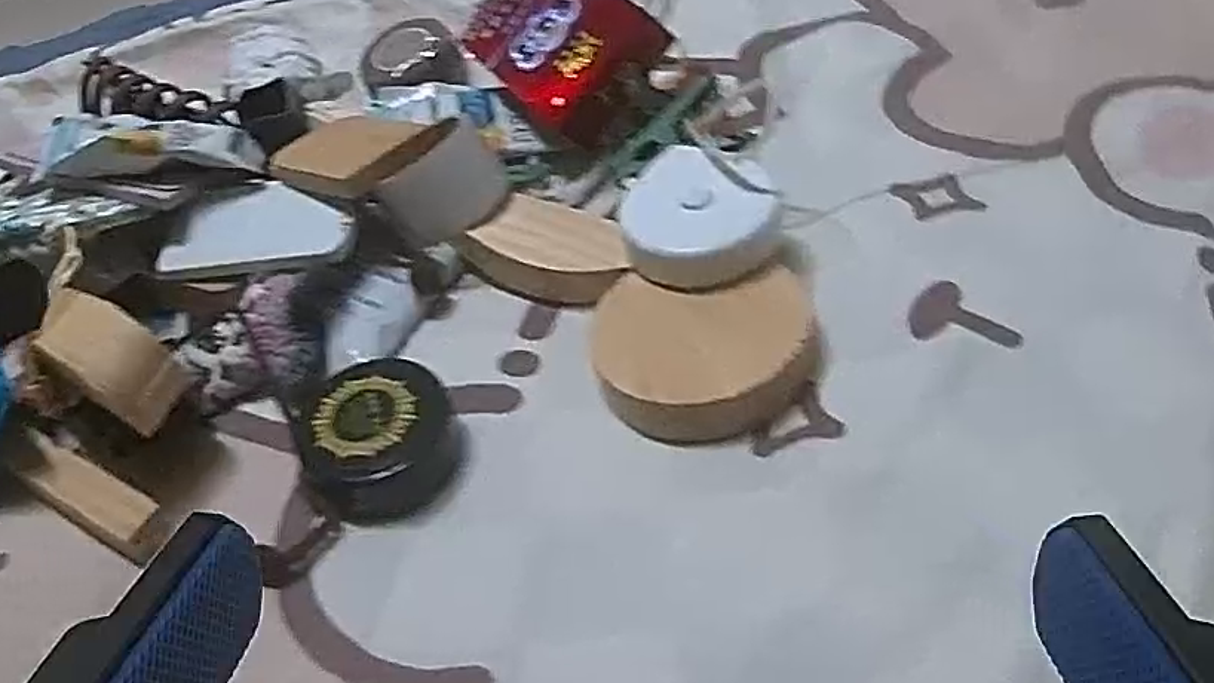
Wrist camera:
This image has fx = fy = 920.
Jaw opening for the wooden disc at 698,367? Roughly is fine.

6 cm

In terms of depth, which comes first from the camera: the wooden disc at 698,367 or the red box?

the wooden disc

